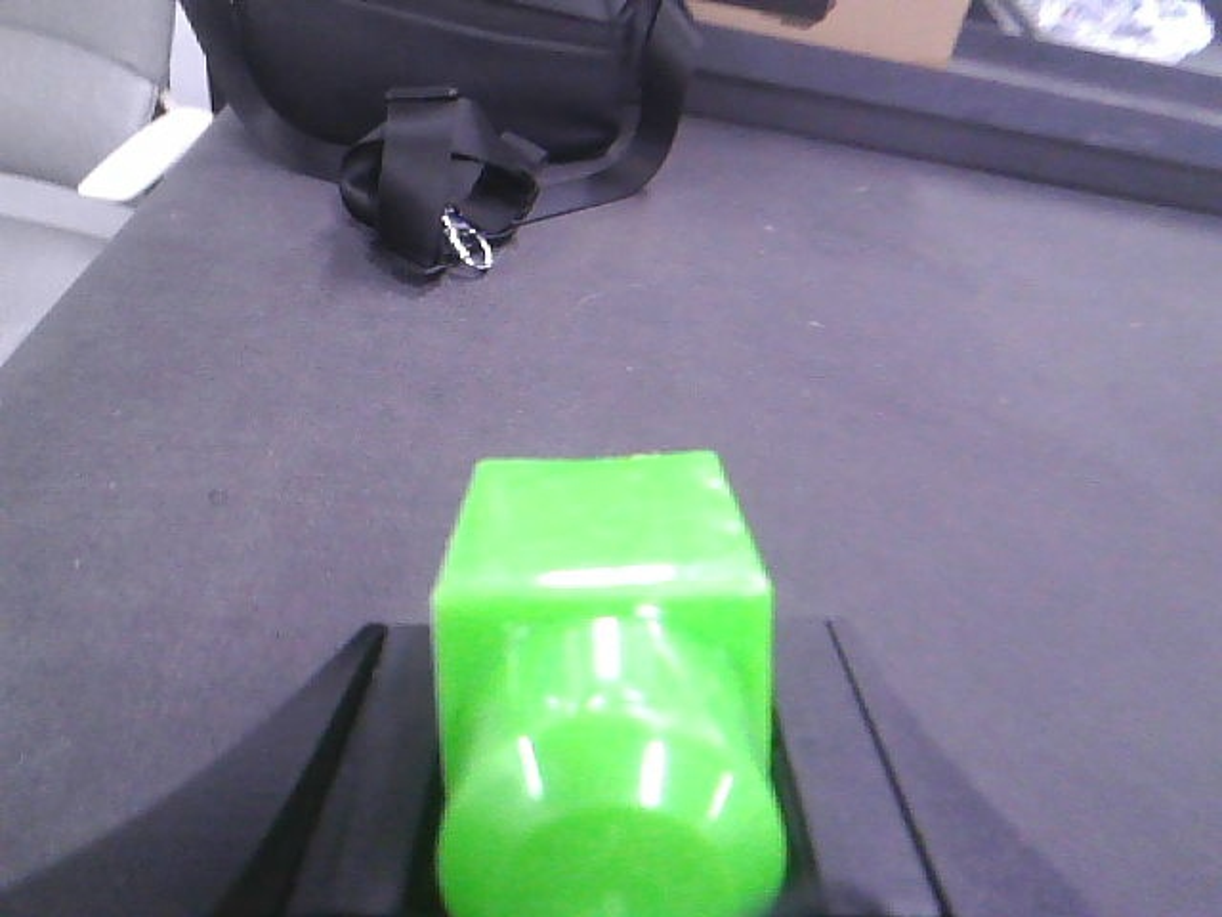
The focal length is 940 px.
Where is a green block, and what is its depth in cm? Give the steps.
Location: (604, 591)
Edge pixels: (437, 691), (769, 683)
Apparent size = sqrt((769 - 437)^2 + (691 - 683)^2) = 332 px
Physical size ≈ 3.0 cm
Distance from the camera = focal length * physical size / apparent size = 940 * 3.0 / 332 = 8.5 cm
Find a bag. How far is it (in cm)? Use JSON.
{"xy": [464, 119], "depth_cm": 55.2}
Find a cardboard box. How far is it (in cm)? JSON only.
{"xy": [888, 33], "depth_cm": 74.2}
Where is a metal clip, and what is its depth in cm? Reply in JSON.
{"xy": [468, 243], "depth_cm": 56.7}
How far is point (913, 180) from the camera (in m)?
0.755
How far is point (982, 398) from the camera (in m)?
0.552
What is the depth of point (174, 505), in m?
0.410
